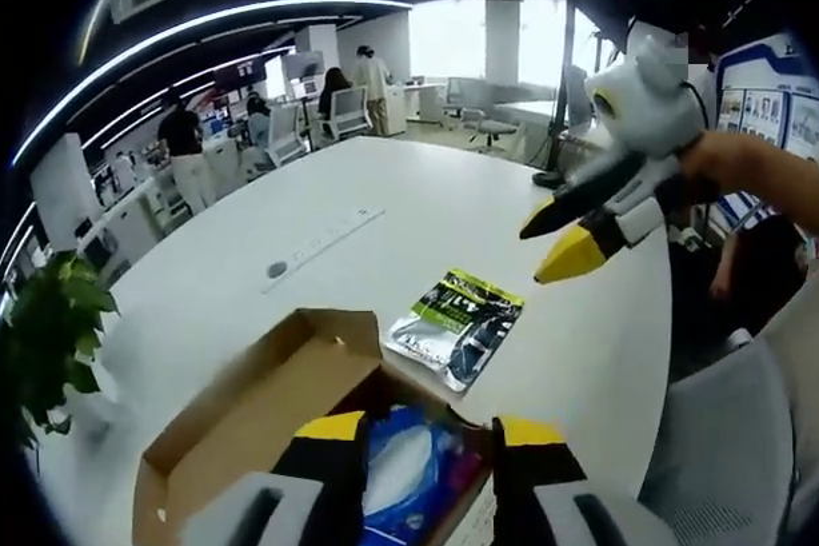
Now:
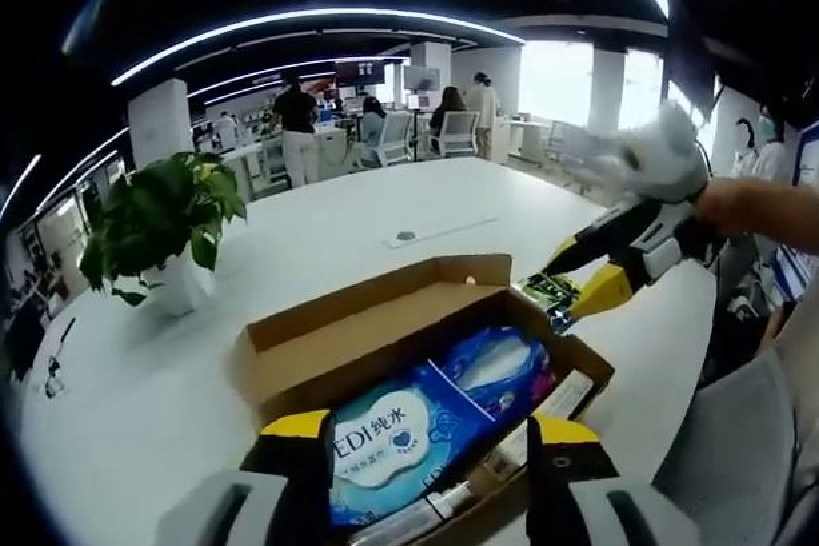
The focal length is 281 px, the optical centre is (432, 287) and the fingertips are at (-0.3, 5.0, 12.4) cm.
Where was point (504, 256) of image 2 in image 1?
[368, 314]
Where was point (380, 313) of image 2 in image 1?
[263, 397]
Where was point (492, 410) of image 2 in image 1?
[400, 533]
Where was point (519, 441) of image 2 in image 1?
out of view
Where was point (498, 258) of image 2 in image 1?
[362, 316]
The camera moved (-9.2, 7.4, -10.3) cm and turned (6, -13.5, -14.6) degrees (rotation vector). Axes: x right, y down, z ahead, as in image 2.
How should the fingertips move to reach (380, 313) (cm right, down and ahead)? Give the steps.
In image 1: (263, 397)
Lens distortion: too large to triangulate
Estimated depth ≈ 36.4 cm
Right of the camera = (x - centre x) × depth / focal length = (380 - 432) × 36.4 / 281 = -6.7 cm
Down from the camera = (y - centre y) × depth / focal length = (313 - 287) × 36.4 / 281 = 3.4 cm
From the fingertips = (right, down, depth) - fingertips = (-6.7, 3.4, 36.4) - (-0.3, 5.0, 12.4) = (-6.4, -1.6, 24.0) cm
Would the fingertips close on that exact spot? no
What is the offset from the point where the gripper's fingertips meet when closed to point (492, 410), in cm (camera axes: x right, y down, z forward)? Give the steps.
In image 1: (400, 533)
Lens distortion: too large to triangulate
Estimated depth ≈ 23.8 cm
Right of the camera ≈ 5.6 cm
Down from the camera ≈ 11.3 cm
From the fingertips = (right, down, depth) - fingertips = (5.6, 11.3, 23.8) - (-0.3, 5.0, 12.4) = (5.9, 6.3, 11.4) cm
Would the fingertips close on that exact spot? no
